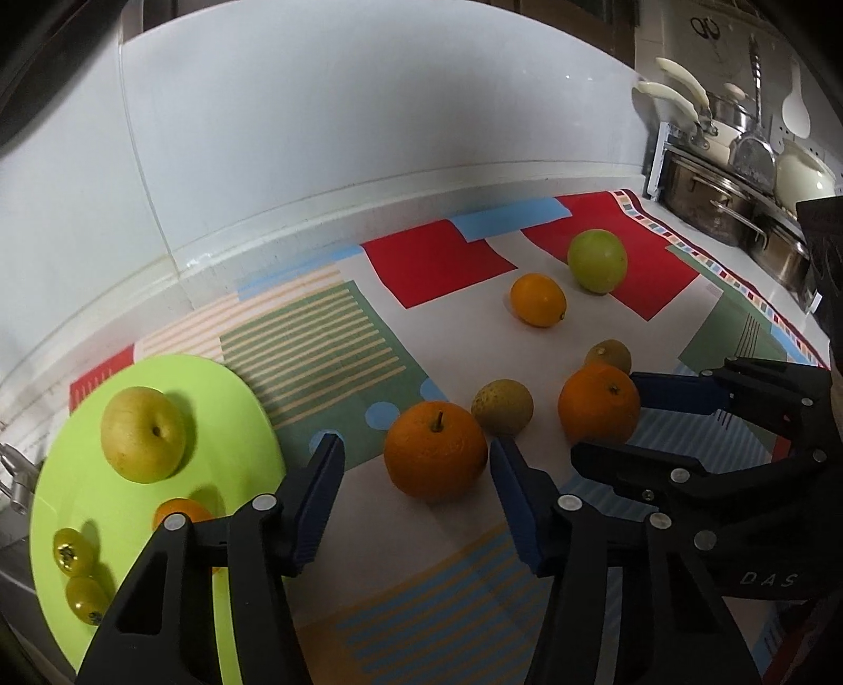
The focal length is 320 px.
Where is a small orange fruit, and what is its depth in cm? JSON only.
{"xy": [434, 446], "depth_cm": 11.0}
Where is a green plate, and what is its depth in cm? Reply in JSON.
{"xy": [232, 462], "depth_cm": 12.5}
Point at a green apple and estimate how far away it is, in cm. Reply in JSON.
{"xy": [595, 253], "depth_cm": 20.1}
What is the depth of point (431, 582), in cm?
10.2
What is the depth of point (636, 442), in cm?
13.7
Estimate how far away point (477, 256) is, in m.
0.256
